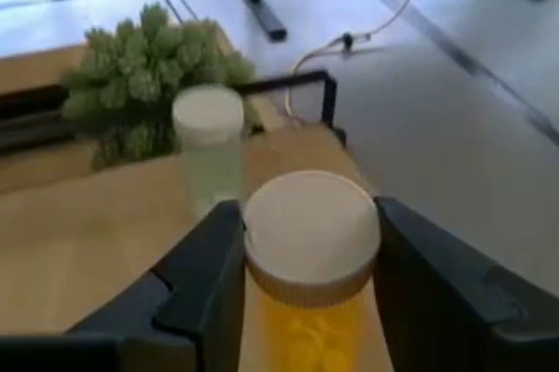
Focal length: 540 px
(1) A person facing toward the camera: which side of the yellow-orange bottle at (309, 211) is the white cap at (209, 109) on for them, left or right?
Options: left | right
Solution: right
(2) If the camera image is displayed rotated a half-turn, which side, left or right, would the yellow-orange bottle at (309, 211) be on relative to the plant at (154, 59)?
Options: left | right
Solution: left
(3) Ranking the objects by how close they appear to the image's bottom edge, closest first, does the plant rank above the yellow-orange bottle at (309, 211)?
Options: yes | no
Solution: no
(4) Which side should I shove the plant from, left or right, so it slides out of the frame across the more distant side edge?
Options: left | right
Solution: left
